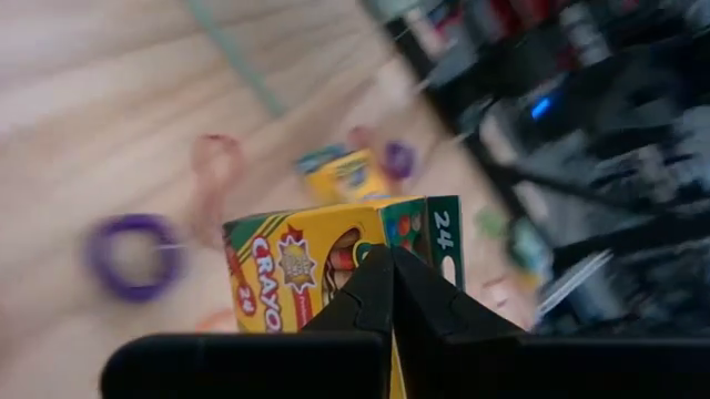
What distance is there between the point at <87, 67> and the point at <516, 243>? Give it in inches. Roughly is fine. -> 23 in
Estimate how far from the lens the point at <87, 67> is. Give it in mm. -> Close to 237 mm.
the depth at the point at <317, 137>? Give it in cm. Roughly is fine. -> The point at <317, 137> sits about 37 cm away.
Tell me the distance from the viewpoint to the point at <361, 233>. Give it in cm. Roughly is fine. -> 12 cm or so.
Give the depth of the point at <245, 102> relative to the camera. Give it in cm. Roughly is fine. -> The point at <245, 102> sits about 32 cm away.
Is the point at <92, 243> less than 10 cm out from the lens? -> No
